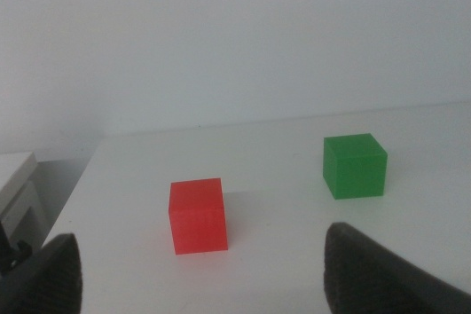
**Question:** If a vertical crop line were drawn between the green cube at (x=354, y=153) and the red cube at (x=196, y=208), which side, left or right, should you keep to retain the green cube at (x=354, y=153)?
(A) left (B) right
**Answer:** B

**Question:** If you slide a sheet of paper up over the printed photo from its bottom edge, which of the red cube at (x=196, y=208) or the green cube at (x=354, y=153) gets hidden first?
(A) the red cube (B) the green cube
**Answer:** A

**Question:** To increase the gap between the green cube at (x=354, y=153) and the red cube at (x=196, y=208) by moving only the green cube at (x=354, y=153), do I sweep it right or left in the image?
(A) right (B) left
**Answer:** A

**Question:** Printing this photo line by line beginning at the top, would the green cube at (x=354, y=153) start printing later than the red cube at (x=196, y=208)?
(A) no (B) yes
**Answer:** A

